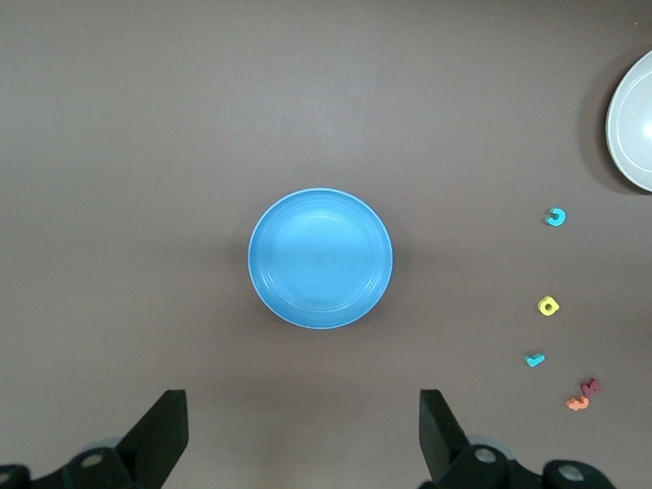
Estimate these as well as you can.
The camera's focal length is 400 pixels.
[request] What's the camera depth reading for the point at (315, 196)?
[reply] 53.3 cm
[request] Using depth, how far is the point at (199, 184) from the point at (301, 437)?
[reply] 41.6 cm
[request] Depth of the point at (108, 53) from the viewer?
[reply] 51.0 cm
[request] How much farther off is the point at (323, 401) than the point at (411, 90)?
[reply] 8.4 cm
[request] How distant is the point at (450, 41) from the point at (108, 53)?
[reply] 44.7 cm
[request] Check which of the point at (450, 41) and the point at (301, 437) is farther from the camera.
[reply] the point at (301, 437)
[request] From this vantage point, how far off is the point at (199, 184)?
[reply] 54.4 cm
